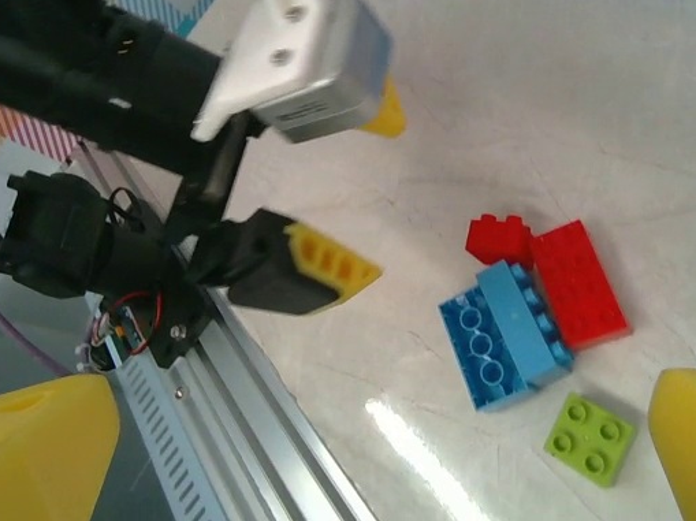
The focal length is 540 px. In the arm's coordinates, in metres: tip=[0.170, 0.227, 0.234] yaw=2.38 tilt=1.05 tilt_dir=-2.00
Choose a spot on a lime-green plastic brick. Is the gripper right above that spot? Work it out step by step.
Lime-green plastic brick: at (590, 438)
Where the gripper would land: (600, 455)
Gap right in the picture: about -0.003 m
Gap up in the picture: about 0.008 m
Picture right, in the arm's axes = (cos(yaw), sin(yaw)) = (cos(2.38), sin(2.38)) = (-0.724, 0.690)
Picture up, in the arm's axes = (-sin(yaw), cos(yaw)) = (-0.690, -0.724)
Move = gap right * picture right + gap up * picture up = -0.003 * (-0.724, 0.690) + 0.008 * (-0.690, -0.724) = (-0.003, -0.008) m
New position = tip + move = (0.170, 0.227) + (-0.003, -0.008) = (0.167, 0.219) m
Length of the move = sqrt((-0.003)^2 + (-0.008)^2) = 0.009 m
Lined up (within 0.02 m)? 0.009 < 0.02, so yes
